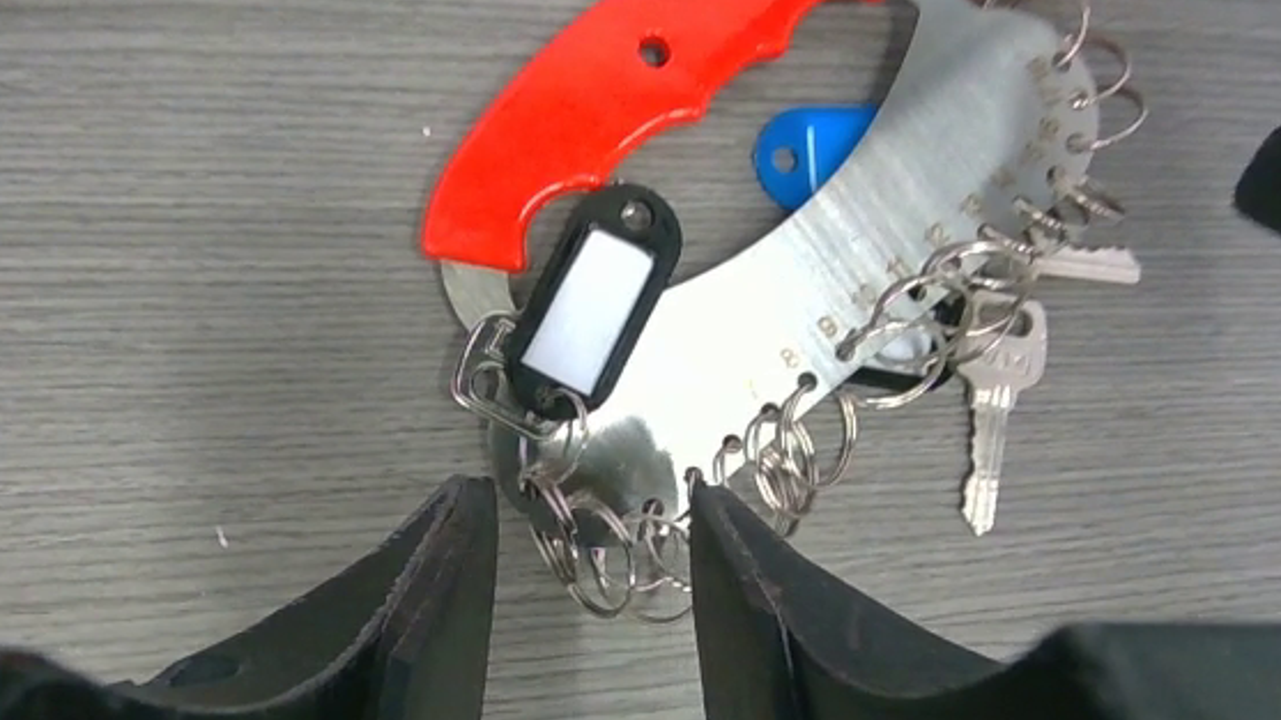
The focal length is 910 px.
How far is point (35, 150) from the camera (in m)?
0.158
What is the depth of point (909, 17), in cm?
19.6
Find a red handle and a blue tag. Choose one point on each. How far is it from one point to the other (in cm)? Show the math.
Red handle: at (642, 60), depth: about 17.4 cm
Blue tag: at (806, 141), depth: about 18.7 cm
Offset across the image: about 3.6 cm
Depth offset = 18.7 - 17.4 = 1.3 cm
Total distance = sqrt(offset across the image^2 + depth offset^2) = sqrt(3.6^2 + 1.3^2) = 3.8 cm
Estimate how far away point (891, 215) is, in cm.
18.4
